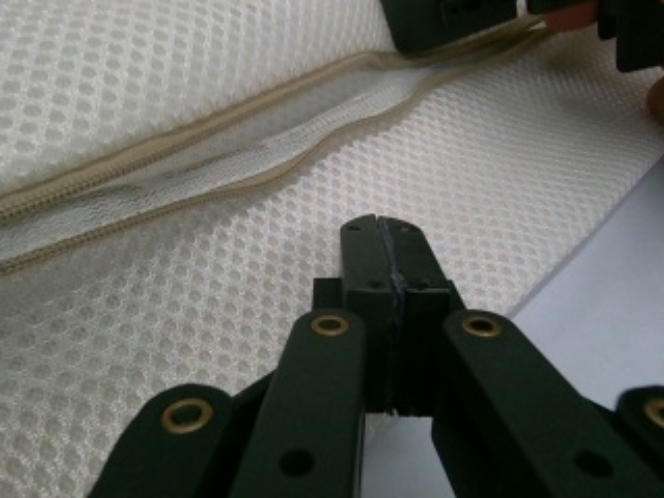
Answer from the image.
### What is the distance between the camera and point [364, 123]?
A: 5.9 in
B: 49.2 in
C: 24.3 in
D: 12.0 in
A

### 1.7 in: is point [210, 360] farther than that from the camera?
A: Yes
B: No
A

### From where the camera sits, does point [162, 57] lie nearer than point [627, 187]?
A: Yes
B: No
A

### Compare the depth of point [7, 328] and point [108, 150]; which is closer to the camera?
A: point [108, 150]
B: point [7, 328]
B

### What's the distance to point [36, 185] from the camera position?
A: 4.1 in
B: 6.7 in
A

